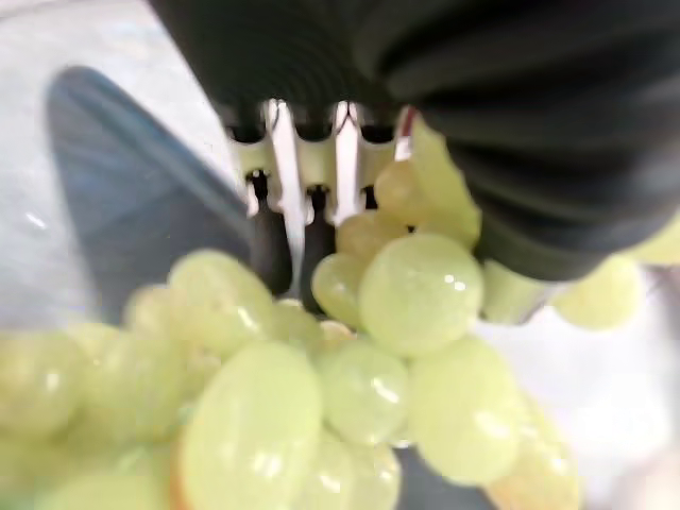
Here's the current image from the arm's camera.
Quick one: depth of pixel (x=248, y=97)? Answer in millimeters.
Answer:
About 84 millimeters
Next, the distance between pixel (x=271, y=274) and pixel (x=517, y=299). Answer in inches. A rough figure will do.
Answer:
About 4 inches
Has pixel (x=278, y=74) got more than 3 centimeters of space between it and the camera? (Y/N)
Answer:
Y
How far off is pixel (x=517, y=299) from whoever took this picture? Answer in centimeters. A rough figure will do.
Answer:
About 7 centimeters
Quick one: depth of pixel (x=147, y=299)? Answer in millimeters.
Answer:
About 91 millimeters
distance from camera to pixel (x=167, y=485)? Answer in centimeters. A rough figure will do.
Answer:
About 7 centimeters
